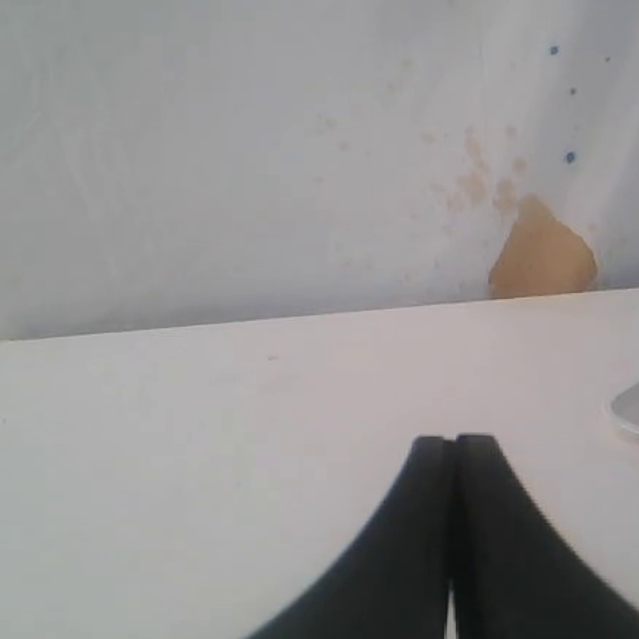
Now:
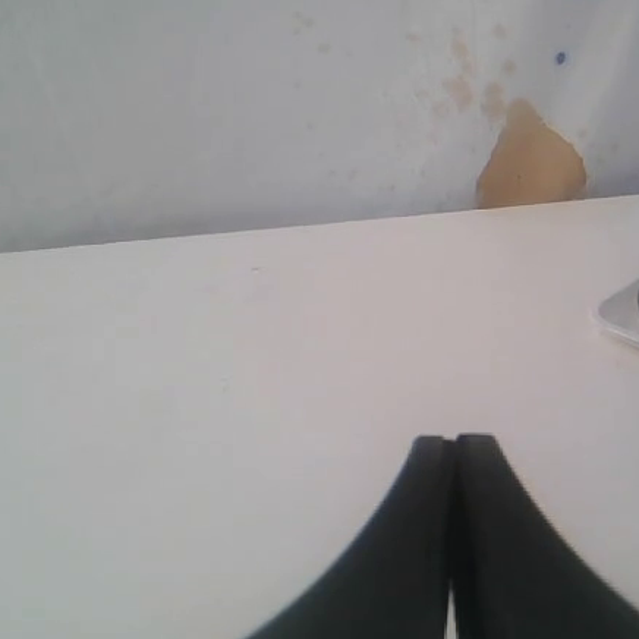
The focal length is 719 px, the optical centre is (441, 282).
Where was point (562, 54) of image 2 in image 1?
[571, 154]
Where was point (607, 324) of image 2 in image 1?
[619, 420]
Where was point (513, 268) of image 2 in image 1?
[525, 360]
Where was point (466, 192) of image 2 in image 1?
[479, 282]
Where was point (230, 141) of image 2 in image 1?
[251, 232]
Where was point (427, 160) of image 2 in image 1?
[441, 251]
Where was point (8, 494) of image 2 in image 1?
[19, 588]
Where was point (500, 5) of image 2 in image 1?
[512, 108]
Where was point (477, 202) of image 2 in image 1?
[489, 293]
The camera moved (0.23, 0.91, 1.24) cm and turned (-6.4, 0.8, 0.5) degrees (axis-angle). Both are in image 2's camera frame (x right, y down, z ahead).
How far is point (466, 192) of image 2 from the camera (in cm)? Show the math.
Same point in image 1: (479, 282)
Lens distortion: small
Corrected for the turn = (479, 282) rotated by (6.4, -0.8, -0.5) degrees = (469, 201)
Disparity in y = 201 - 192 = 9 px, too small to triangulate
Estimated depth ~ 78.5 cm
